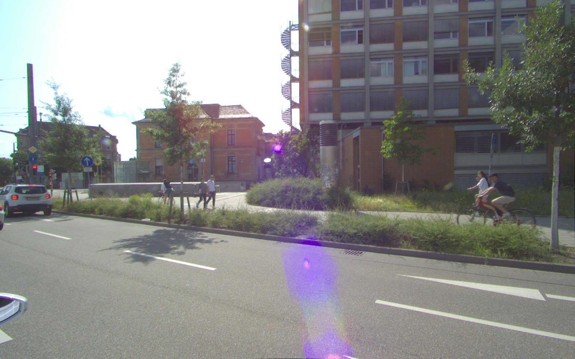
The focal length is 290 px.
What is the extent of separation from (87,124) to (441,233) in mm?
20835

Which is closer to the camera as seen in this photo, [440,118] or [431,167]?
[431,167]

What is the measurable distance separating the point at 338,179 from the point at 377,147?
7572 mm

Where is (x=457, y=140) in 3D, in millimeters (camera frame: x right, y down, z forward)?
(11833, -3000, 20473)

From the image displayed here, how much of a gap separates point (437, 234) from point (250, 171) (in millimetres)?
41336

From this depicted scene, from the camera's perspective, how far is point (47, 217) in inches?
557

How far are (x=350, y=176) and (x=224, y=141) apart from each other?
27.8 m

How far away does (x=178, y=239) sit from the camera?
843 cm

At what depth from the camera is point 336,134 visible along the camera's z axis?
49.6ft

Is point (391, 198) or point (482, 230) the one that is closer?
point (482, 230)

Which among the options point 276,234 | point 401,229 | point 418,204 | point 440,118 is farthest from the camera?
point 440,118

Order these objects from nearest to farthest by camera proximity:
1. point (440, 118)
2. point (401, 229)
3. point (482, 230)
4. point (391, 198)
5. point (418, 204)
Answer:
point (482, 230) < point (401, 229) < point (418, 204) < point (391, 198) < point (440, 118)

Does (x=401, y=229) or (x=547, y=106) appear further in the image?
(x=401, y=229)

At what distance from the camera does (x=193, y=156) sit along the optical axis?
40.0 feet

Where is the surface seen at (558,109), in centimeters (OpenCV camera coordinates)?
(538, -144, 583)

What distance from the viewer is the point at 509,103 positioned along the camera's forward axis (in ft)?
18.4

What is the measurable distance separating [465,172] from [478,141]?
7.36 ft

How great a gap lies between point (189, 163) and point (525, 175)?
21418 mm

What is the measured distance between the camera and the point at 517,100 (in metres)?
5.58

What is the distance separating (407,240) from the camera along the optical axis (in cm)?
736

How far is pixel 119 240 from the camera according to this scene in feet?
27.6

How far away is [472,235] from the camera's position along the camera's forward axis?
21.2 ft

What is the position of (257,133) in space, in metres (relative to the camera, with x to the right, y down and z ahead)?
(-4.98, -8.14, 48.71)
